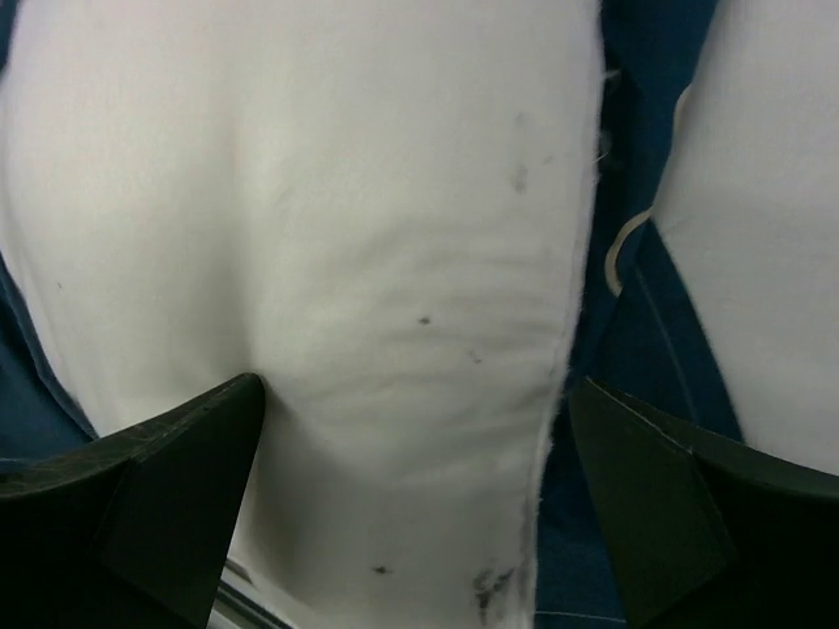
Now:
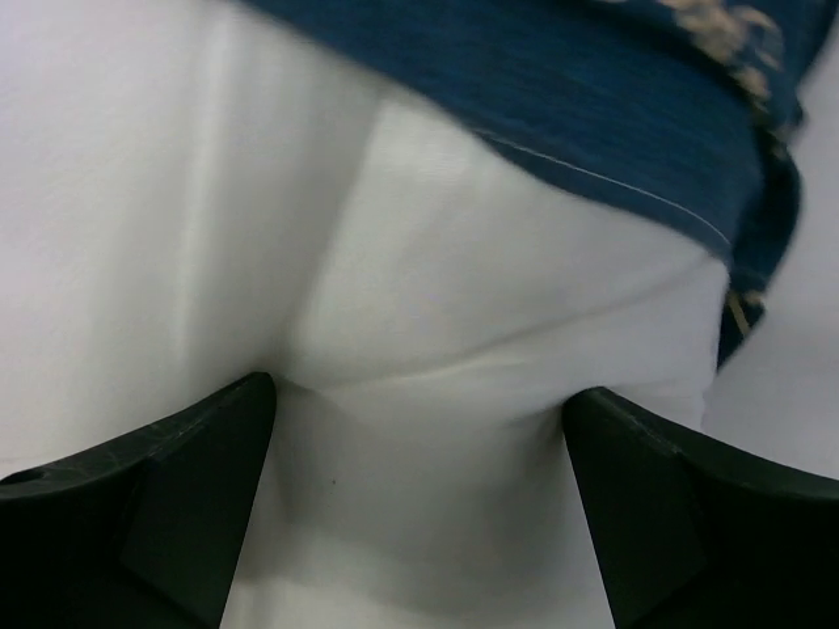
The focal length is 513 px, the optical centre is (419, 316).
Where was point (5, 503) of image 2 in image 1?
on the gripper
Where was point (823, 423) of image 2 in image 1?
out of view
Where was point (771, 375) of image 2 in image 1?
hidden
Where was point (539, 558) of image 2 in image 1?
out of view
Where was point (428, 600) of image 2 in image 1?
out of view
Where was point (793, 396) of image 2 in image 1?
hidden
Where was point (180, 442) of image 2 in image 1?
on the gripper
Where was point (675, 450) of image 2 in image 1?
on the gripper
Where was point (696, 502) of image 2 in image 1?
on the gripper
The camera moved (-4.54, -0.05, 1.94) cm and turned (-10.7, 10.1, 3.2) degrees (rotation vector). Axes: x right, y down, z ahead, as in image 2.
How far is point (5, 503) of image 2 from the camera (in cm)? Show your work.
In image 1: it moves with the camera, so can't triangulate
Estimated depth ≈ 5.6 cm
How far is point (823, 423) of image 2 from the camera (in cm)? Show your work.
In image 1: out of view, so can't triangulate
Estimated depth ≈ 25.0 cm
